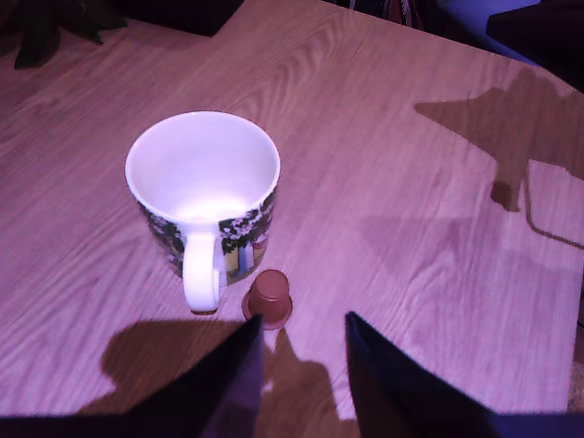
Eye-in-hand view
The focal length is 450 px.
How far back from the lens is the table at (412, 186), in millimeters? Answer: about 345 millimeters
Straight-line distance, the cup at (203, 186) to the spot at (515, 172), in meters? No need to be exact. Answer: about 0.24 meters
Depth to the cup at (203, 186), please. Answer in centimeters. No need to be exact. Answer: about 30 centimeters
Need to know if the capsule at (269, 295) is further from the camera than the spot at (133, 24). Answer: no
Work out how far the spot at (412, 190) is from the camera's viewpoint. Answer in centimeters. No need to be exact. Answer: about 34 centimeters
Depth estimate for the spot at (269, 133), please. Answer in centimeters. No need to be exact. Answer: about 37 centimeters
